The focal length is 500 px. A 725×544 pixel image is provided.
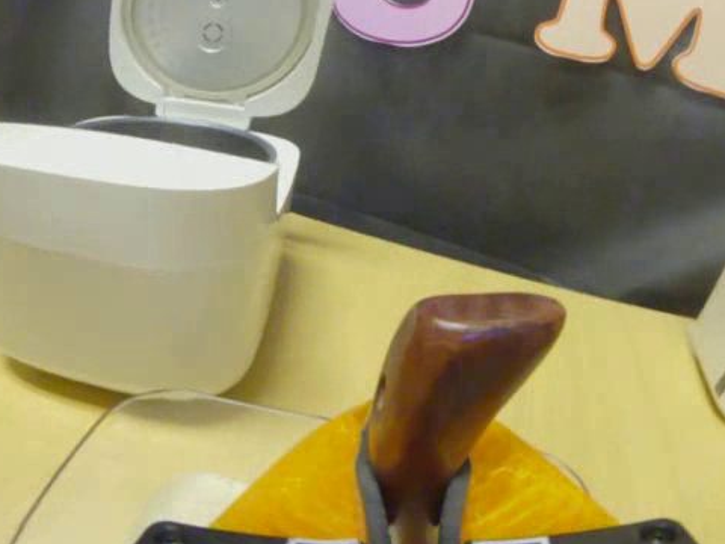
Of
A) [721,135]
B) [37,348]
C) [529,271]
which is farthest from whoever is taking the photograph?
[529,271]

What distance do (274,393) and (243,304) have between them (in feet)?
0.382

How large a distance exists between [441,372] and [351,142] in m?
0.738

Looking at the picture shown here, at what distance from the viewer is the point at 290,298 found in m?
0.512

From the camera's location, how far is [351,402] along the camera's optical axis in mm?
379

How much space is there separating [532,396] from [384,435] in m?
0.358

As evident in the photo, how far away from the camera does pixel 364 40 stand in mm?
687

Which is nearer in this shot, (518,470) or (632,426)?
(518,470)

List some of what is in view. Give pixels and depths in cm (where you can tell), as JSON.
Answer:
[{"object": "clear glass dish", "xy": [112, 479]}, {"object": "cooker", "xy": [118, 260], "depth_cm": 24.0}, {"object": "wooden spoon", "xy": [456, 372], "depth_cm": 8.4}]

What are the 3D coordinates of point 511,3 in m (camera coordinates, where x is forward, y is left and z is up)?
(0.579, -0.209, 0.435)

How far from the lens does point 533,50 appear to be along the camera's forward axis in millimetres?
600

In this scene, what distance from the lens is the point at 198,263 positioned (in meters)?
0.252

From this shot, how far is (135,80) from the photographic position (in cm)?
44.2

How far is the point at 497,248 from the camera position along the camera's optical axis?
0.752 meters

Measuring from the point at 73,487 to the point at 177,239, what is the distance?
192 mm

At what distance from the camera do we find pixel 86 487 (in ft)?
0.777

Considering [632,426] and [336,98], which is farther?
[336,98]

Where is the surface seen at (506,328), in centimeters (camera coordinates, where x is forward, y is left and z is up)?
(8.2, -2.5, -1.2)
